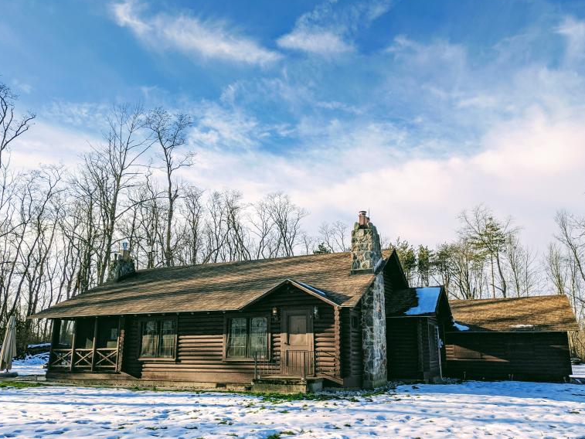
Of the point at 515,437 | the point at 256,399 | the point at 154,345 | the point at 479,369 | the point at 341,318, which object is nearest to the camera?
the point at 515,437

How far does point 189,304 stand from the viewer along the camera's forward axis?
1784 centimetres

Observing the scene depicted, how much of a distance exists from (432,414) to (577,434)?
2.81 metres

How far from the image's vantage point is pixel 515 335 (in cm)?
2194

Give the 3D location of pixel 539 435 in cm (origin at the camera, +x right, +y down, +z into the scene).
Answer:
(444, 388, 836)

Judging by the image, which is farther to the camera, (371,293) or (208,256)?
(208,256)

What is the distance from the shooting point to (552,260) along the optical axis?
43303 mm

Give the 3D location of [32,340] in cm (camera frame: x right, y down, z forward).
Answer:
(-2110, 985, 3742)

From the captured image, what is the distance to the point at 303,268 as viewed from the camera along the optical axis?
19726mm

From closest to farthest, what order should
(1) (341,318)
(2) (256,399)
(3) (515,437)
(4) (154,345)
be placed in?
(3) (515,437)
(2) (256,399)
(1) (341,318)
(4) (154,345)

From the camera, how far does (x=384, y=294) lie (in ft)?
62.5

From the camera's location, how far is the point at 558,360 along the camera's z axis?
2106 cm

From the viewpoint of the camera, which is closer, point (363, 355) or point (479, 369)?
point (363, 355)

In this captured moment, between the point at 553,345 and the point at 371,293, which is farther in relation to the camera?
the point at 553,345

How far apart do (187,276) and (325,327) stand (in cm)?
927

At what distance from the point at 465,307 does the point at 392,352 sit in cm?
861

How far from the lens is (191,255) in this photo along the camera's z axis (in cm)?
4390

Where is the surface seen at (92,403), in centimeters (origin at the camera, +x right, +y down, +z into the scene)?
(-519, 476, 1194)

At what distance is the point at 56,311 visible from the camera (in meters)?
20.6

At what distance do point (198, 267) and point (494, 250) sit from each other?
90.0 feet

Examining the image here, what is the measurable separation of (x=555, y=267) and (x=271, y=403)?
3960cm

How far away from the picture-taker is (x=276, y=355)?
16.1m

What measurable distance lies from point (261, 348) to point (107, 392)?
5.21 m
